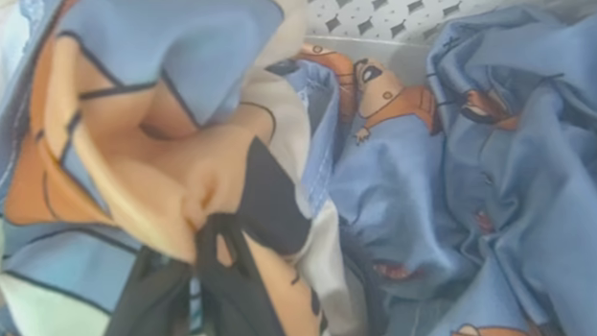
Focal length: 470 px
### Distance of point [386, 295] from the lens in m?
0.146 m.

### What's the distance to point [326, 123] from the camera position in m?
0.141 m.

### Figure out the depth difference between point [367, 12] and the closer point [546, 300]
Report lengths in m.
0.028 m.

